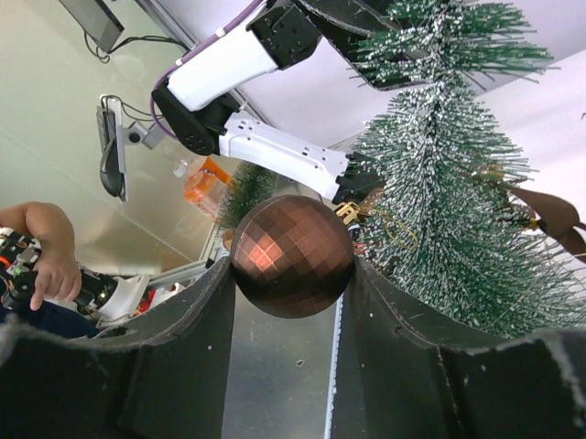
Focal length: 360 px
(1) If I'm looking through this camera, how far away is point (528, 108)?
Solution: approx. 24 in
(2) Of the two, the brown faceted ball at pixel (291, 251) and point (89, 128), which is closest to the camera?
Solution: the brown faceted ball at pixel (291, 251)
(3) Of point (340, 160) and point (374, 417), which is a longer way from the camera?
Solution: point (340, 160)
(4) Range to point (337, 379)?
Solution: approx. 20 in
(5) What depth would a depth sensor at the camera report for point (516, 143)?
Solution: approx. 23 in
(6) Find the depth of point (317, 71).
Solution: approx. 30 in
